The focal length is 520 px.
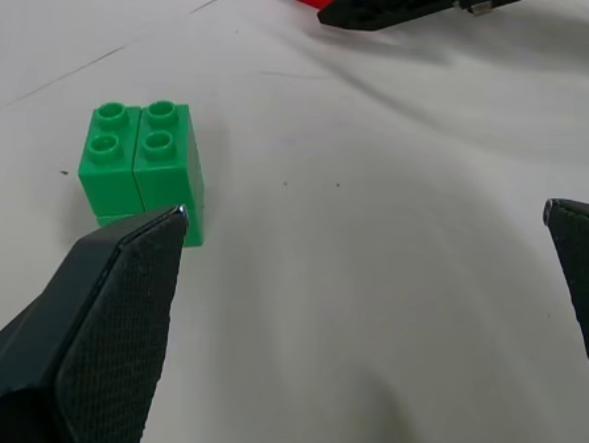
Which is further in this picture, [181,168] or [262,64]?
[262,64]

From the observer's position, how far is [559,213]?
0.094 meters

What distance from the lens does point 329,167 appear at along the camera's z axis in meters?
0.213

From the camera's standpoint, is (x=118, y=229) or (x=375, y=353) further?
(x=375, y=353)

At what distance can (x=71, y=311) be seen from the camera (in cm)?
6.6

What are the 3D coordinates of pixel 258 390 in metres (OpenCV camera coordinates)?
(-0.010, 0.048, 0.151)

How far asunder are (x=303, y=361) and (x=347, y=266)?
0.125 ft

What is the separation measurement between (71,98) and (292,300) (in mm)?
158

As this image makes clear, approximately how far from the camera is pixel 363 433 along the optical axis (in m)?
0.142

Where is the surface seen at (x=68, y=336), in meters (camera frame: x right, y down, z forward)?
(-0.026, 0.013, 0.063)

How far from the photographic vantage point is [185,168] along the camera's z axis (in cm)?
15.9

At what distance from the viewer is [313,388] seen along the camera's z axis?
0.151 metres

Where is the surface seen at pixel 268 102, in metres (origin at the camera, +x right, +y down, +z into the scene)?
(-0.012, -0.056, 0.244)

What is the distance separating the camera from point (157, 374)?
8.7cm

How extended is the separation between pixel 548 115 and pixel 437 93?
5.2 cm

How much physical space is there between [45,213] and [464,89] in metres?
0.191

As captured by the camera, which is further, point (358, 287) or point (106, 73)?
point (106, 73)

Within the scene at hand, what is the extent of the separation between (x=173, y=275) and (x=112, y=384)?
0.095 ft

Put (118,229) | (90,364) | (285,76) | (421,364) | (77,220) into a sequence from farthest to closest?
(285,76) → (77,220) → (421,364) → (118,229) → (90,364)

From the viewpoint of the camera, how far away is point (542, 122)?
0.228 meters

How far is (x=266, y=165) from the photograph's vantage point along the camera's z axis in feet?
0.706

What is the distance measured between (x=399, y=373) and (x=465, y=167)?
0.097 m

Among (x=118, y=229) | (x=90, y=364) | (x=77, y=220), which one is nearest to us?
(x=90, y=364)
